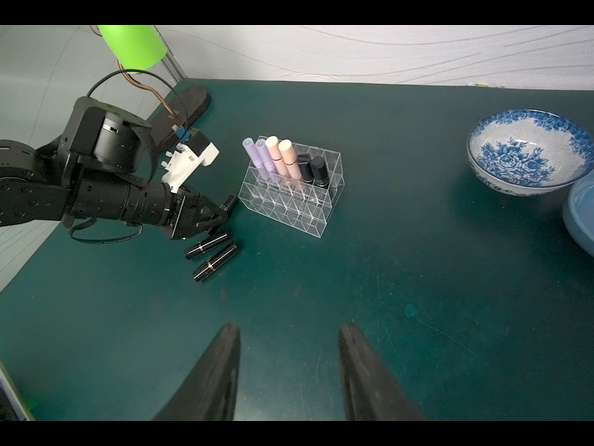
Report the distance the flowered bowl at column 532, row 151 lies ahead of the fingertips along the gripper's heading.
Looks like 9.7 inches.

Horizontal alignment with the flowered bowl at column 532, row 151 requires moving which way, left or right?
That's right.

